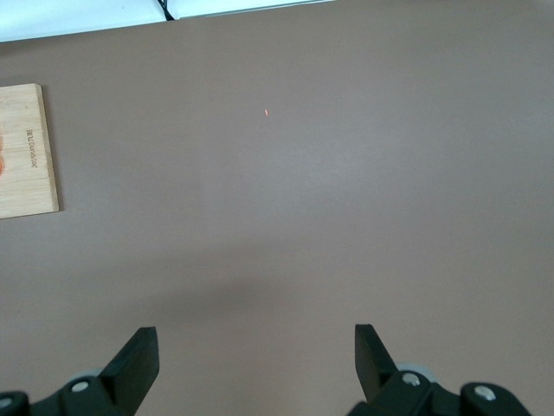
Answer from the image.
true distance the spot at <519, 154> to the spot at <497, 399>: 68.9 centimeters
real distance the spot at <399, 29> to the spot at <201, 324>: 67.2 centimeters
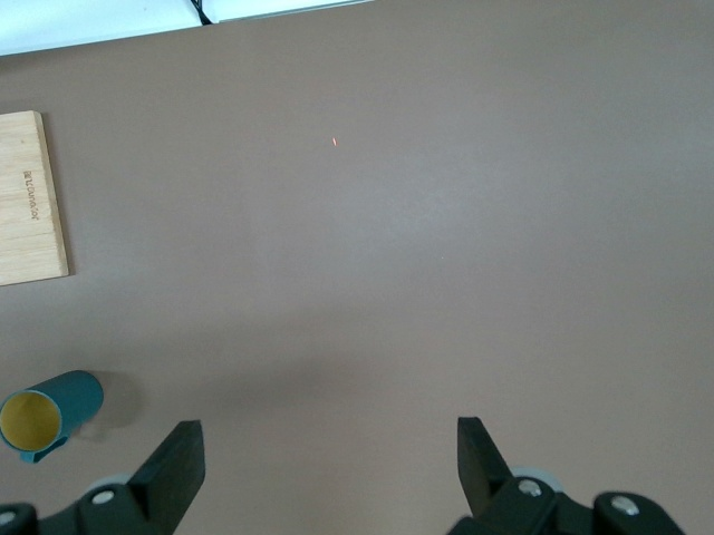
true distance the spot at <542, 276> to the spot at <358, 315>: 27.5 centimeters
real distance the spot at <667, 158> to the spot at <97, 368>: 89.4 centimeters
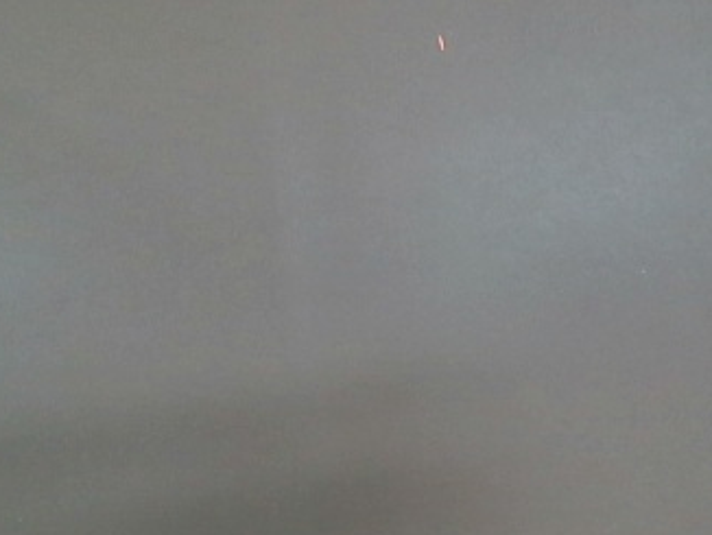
true distance the spot at <483, 201> to the spot at <27, 350>: 36.5 centimeters
real distance the spot at <667, 274> to the spot at <697, 424>: 11.7 centimeters
